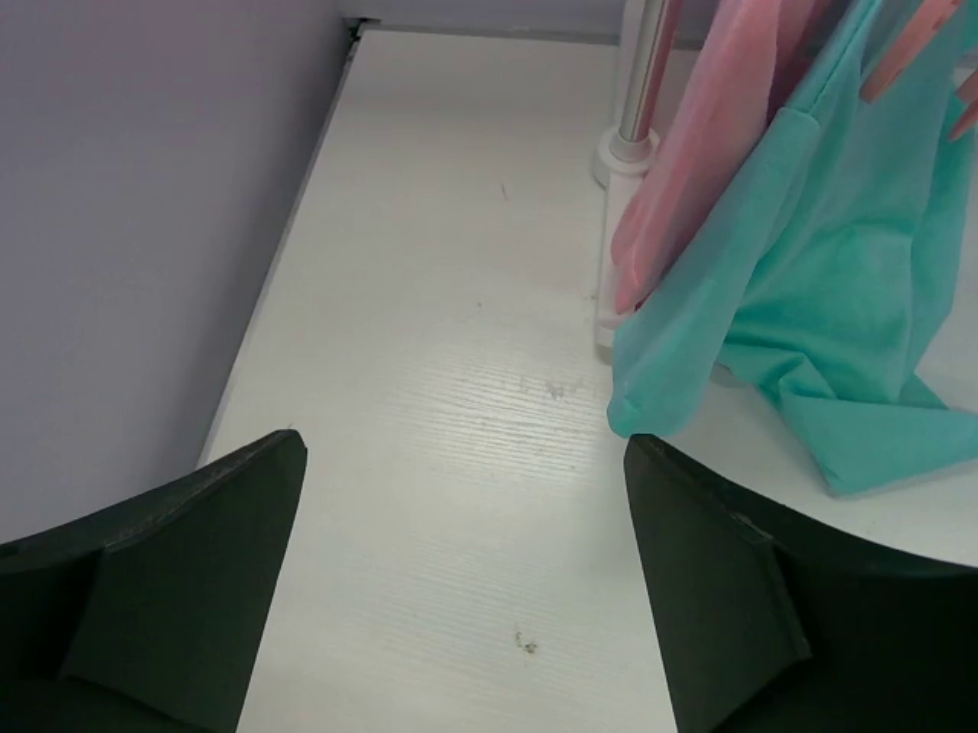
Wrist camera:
fingertips—the teal garment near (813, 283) distance?
roughly 39.8 centimeters
How far must you still advance to be level with the cloth near (749, 60)?
9.8 centimeters forward.
Tell me whether the cloth near (749, 60) is left or right of the end effector.
Looks like right.
